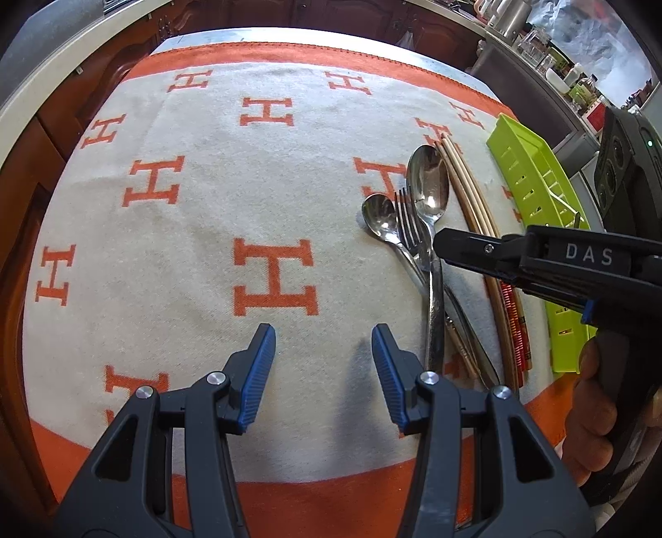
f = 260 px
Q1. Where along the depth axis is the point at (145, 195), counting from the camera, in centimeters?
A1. 14 cm

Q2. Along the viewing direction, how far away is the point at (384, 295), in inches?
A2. 6 in

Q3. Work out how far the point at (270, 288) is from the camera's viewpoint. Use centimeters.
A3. 14 cm

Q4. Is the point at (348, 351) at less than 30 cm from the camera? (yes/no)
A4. yes

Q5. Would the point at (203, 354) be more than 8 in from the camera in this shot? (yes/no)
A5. no

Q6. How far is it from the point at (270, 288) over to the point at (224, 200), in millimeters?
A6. 65 mm

